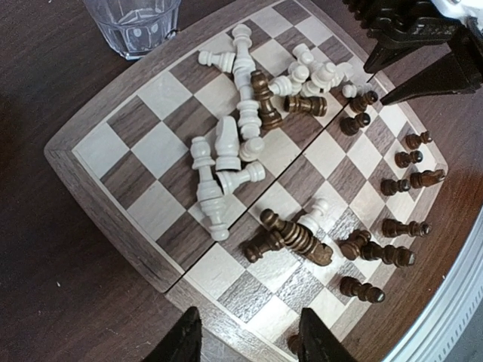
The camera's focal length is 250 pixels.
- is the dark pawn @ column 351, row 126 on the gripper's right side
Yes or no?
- Yes
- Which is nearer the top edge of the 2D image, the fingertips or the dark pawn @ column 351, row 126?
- The dark pawn @ column 351, row 126 is nearer the top of the 2D image than the fingertips.
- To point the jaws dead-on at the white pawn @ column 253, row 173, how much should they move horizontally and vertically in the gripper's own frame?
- In the wrist camera view, aligning the jaws with the white pawn @ column 253, row 173 takes a move of 0.00 metres to the right and 0.03 metres up.
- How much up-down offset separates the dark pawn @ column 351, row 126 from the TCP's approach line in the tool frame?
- The tool-frame vertical offset from the gripper line to the dark pawn @ column 351, row 126 comes out to 0.05 metres up.
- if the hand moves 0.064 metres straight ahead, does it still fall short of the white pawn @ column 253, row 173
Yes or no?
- Yes
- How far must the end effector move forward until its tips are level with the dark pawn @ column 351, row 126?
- Counting only the direction the gripper points, the dark pawn @ column 351, row 126 is ahead of the jaw tips by 0.13 metres.
